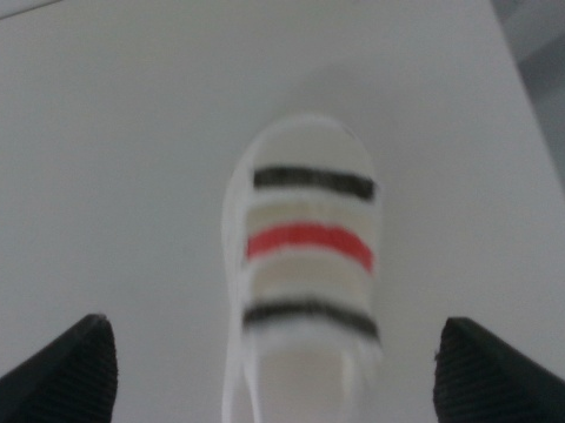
Checking the shoe at (x=307, y=264) against pixel (x=256, y=145), the one with less depth is the shoe at (x=307, y=264).
In the depth comparison of pixel (x=100, y=233) and pixel (x=20, y=404), the closer one is pixel (x=20, y=404).
Pixel (x=399, y=229) lies at roughly 21 centimetres from the camera.
